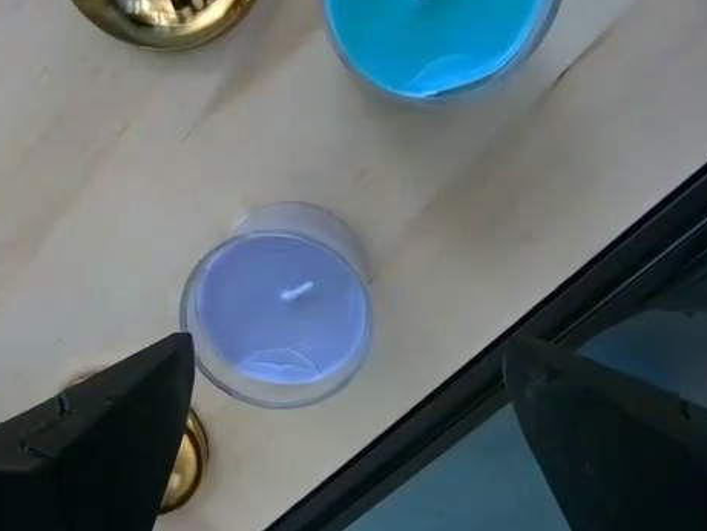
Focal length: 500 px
- Which one is closer to the lens, the blue candle near (440, 36) or the pale lilac candle near (278, 326), in this image?
= blue candle
- What distance separates the blue candle near (440, 36) from the pale lilac candle near (278, 326) in inches? Leave out the unit.
= 3.3
- Would you say the surface at (101, 330) lies more than 5 inches from where the camera is? True or false?
= true
- what is distance of the surface at (226, 487) to the camera
Report lengths in inches. Leave out the unit.
= 7.8
- Where along the depth axis is the surface at (545, 106), counting from the camera in inches? Leave out the unit.
= 6.1
- When you look at this photo, can you tell me which of the two, the surface at (309, 140) or the surface at (615, 435), is positioned farther away from the camera that took it?
= surface at (309, 140)
- From this vantage point, how far off is the surface at (463, 102) in inches? Leave out the unit.
= 6.1
